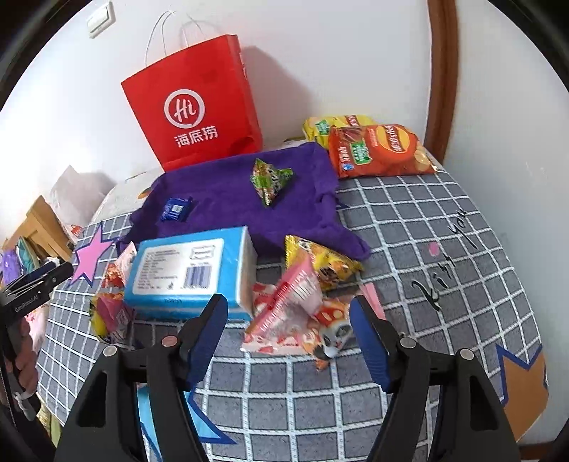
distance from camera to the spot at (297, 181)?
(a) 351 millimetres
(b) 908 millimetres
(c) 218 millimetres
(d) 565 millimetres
a
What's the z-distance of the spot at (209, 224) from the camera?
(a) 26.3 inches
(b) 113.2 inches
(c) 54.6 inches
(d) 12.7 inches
d
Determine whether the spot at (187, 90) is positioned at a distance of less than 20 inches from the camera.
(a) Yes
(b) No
a
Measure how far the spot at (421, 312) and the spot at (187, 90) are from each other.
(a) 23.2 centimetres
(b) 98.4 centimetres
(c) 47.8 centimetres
c
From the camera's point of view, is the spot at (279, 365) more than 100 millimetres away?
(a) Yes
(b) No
a
